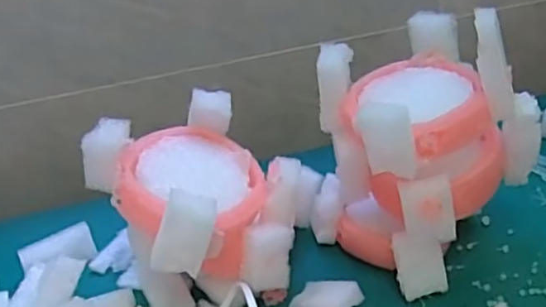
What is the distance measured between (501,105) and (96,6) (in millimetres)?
412

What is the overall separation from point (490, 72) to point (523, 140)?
68mm

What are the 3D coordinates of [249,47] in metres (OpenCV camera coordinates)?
(-0.026, -0.116, 0.708)

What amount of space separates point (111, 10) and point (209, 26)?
0.101 meters

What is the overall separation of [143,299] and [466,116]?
0.891 ft

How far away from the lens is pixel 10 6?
62.8 centimetres

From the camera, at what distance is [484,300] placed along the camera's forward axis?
0.464 metres

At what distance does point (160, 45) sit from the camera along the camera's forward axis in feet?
2.256

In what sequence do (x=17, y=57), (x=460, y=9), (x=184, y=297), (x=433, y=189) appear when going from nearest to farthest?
(x=433, y=189)
(x=184, y=297)
(x=17, y=57)
(x=460, y=9)

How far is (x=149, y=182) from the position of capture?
0.449 metres

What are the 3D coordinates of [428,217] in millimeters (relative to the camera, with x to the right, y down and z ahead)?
(103, 42, 422)

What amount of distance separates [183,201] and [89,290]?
0.164 meters

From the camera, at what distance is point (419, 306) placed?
1.530 ft

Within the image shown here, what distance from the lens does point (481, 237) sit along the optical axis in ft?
1.685

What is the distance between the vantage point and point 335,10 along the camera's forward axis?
701mm

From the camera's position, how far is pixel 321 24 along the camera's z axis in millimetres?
706

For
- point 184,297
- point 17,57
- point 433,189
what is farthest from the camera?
point 17,57

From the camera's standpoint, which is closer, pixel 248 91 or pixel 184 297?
pixel 184 297

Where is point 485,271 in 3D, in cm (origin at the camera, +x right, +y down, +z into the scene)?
(16.2, 9.0, 48.6)

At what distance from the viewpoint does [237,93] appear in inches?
28.97

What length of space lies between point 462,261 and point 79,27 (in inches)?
16.92

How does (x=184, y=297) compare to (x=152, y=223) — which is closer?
(x=152, y=223)

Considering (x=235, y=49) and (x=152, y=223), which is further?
(x=235, y=49)
